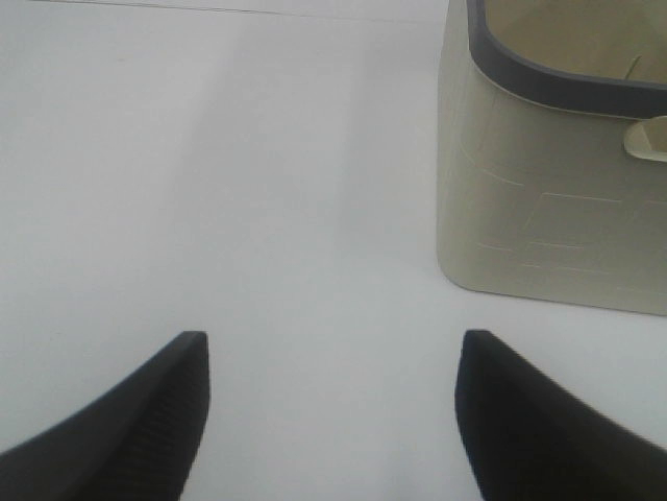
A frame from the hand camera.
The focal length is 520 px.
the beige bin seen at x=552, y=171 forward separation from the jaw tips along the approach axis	20 centimeters
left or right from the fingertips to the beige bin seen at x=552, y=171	right
